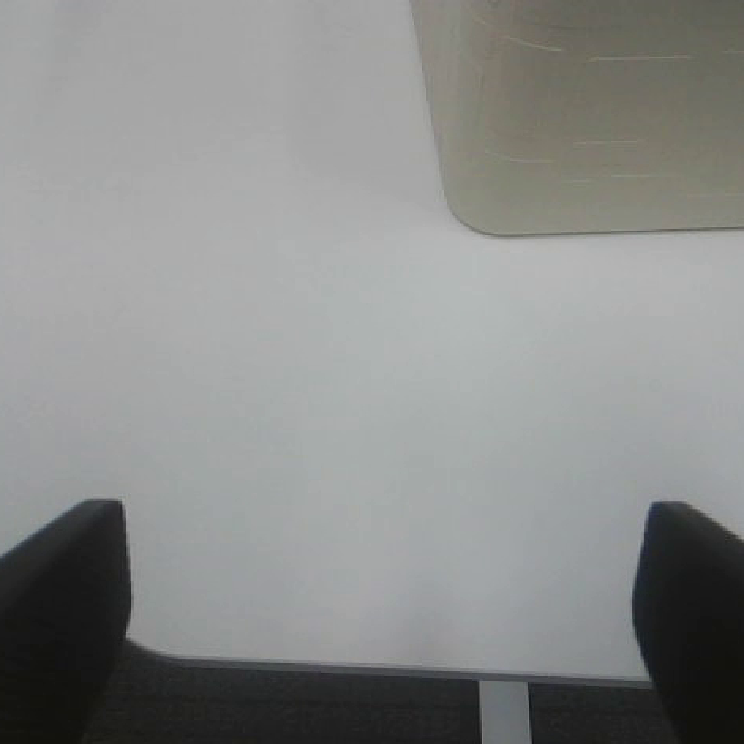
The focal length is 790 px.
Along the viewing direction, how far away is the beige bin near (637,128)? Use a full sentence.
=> By my estimate, the beige bin near (637,128) is 14.8 inches from the camera.
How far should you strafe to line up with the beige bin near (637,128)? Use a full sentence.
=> Taken left-right from the claw, the beige bin near (637,128) is located 4.9 inches right.
